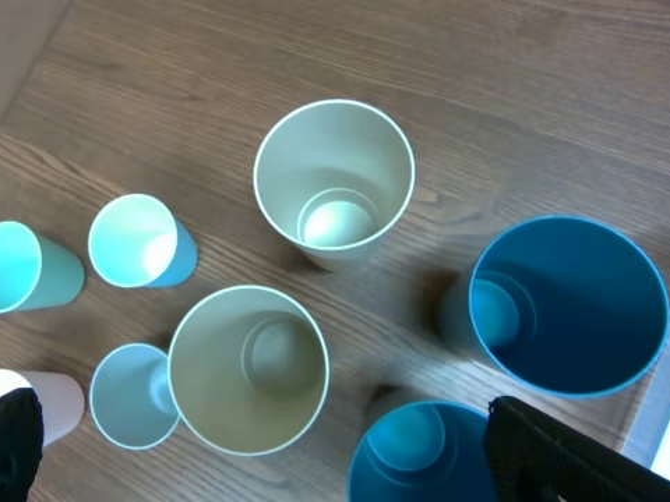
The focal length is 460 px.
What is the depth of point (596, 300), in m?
0.258
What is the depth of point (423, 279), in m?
0.398
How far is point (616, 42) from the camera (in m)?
0.404
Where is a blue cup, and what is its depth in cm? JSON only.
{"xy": [556, 307], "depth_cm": 30.5}
